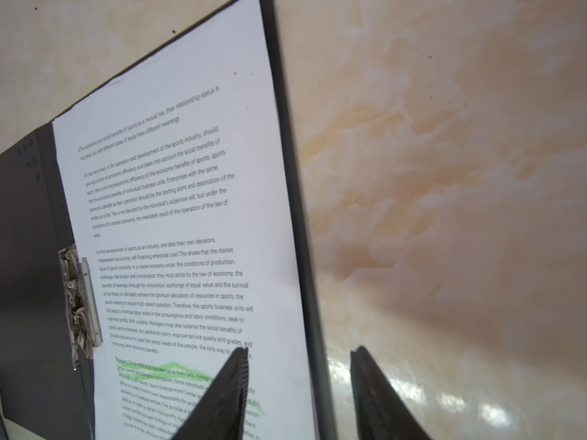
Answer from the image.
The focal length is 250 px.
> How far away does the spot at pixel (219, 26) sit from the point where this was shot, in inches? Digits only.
5.4
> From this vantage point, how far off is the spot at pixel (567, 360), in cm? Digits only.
8.5
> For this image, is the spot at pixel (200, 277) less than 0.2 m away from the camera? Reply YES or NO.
YES.
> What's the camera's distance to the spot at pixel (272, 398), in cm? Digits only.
14.3
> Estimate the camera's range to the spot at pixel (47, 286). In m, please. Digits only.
0.253
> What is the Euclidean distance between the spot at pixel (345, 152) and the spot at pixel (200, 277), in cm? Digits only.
11.4
